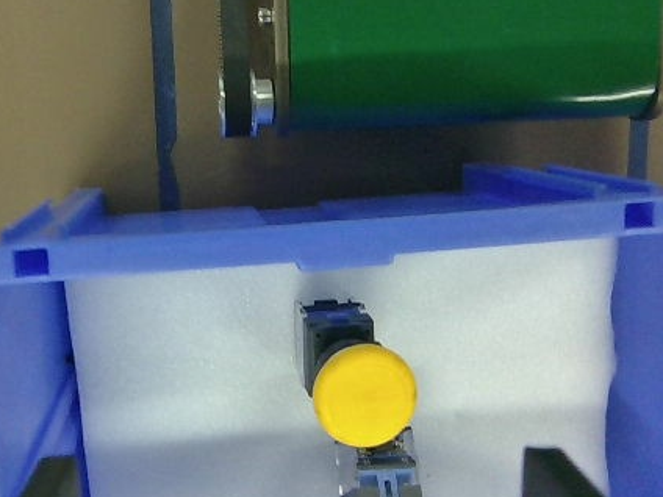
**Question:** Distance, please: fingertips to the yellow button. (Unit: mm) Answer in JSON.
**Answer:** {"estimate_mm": 113}

